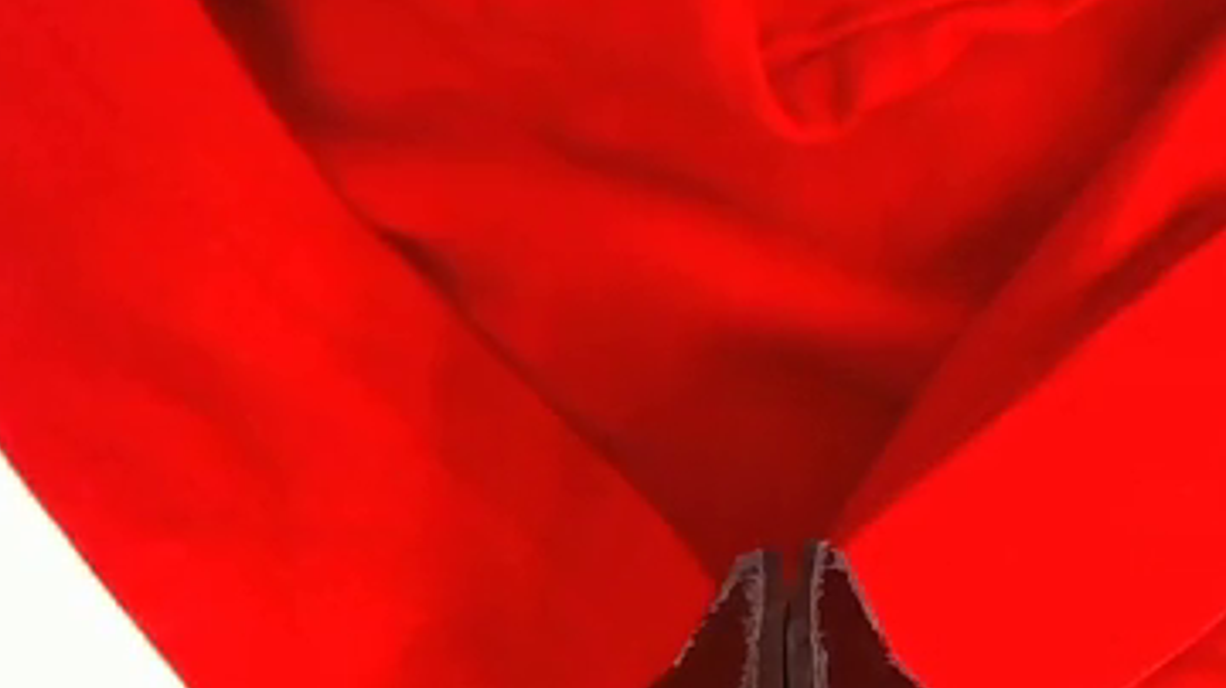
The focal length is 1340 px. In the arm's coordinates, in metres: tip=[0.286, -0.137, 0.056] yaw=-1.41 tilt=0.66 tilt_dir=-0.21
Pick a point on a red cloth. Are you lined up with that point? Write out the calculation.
Red cloth: at (1159, 117)
Spot straight below the gripper: (712, 479)
Gap right in the picture ≈ 0.061 m
Gap up in the picture ≈ 0.049 m
Picture right, in the arm's axes = (cos(yaw), sin(yaw)) = (cos(-1.41), sin(-1.41)) = (0.160, -0.987)
Picture up, in the arm's axes = (-sin(yaw), cos(yaw)) = (0.987, 0.160)
Move = gap right × picture right + gap up × picture up = 0.061 × (0.160, -0.987) + 0.049 × (0.987, 0.160) = (0.058, -0.052) m
New position = tip + move = (0.286, -0.137) + (0.058, -0.052) = (0.344, -0.189) m
Distance to move = √(0.058² + (-0.052)²) = 0.078 m
Lined up (within 0.02 m)? 0.078 ≥ 0.02, so no
